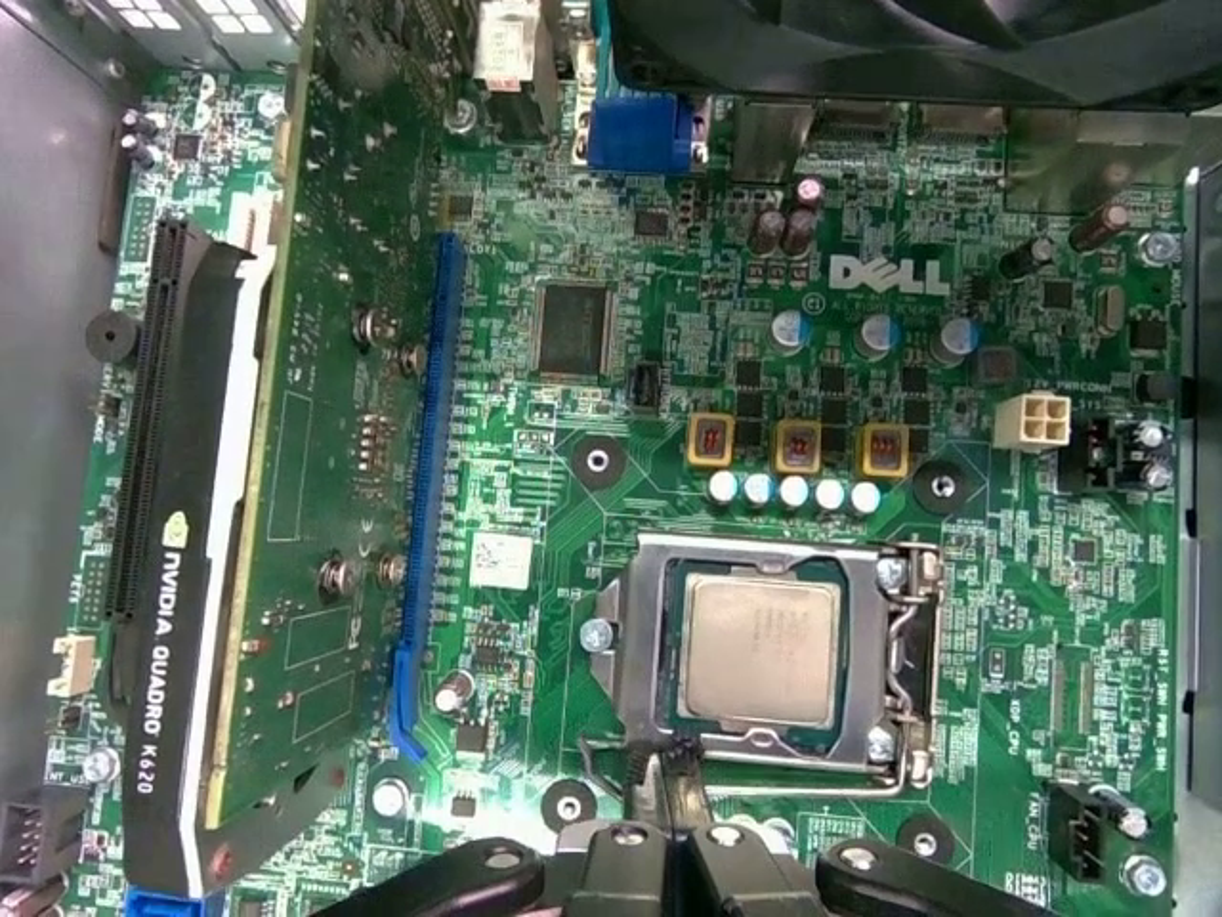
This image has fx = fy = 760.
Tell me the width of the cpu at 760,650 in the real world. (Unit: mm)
32

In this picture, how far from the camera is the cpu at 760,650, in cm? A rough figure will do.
16

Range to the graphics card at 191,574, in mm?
99

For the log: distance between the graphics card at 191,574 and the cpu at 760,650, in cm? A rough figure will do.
11

